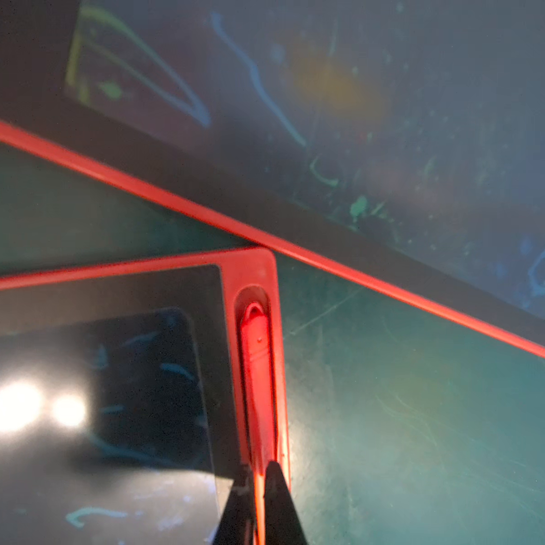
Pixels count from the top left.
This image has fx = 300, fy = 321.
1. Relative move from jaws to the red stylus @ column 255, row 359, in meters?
Left by 0.001 m, then up by 0.034 m, then forward by 0.008 m.
